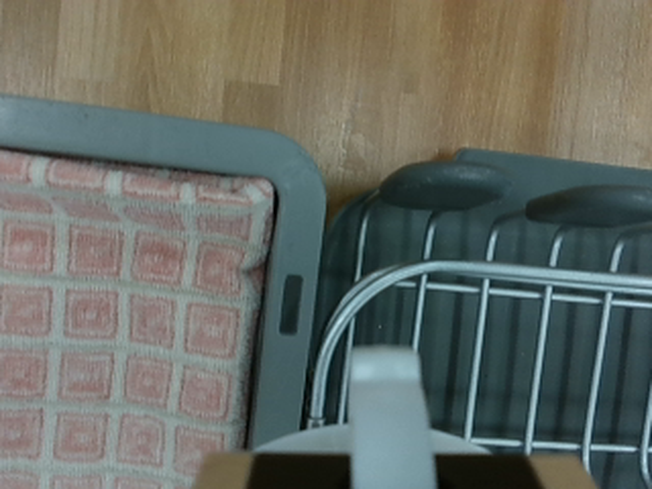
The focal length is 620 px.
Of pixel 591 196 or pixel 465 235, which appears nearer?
pixel 591 196

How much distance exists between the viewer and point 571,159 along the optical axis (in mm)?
343

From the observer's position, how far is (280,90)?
32.0 cm

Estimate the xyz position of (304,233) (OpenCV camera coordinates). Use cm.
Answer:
(-1.1, -0.3, 20.9)

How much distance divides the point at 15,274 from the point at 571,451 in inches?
10.36

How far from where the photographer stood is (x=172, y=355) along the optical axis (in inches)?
8.71

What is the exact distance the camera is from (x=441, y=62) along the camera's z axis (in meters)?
0.330

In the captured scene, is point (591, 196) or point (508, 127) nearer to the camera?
point (591, 196)

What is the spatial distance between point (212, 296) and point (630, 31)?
0.897ft

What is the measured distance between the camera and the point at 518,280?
0.726 ft

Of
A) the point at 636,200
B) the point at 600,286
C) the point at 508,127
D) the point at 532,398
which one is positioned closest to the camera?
the point at 636,200

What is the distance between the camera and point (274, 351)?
0.212 meters

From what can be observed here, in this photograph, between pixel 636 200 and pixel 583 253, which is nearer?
pixel 636 200

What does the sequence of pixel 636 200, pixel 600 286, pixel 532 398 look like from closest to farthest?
pixel 636 200 → pixel 600 286 → pixel 532 398

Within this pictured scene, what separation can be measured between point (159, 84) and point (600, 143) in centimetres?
23.6

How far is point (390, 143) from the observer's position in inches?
12.98

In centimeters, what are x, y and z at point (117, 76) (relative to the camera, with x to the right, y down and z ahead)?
(-10.8, -8.2, 31.0)

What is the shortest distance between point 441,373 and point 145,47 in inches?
8.65

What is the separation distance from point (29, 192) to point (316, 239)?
0.092m

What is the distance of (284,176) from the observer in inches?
8.11

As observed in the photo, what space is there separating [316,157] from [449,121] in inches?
2.90

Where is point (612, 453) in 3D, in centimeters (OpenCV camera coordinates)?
(14.1, 10.7, 32.1)

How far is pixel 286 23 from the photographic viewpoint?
0.318m
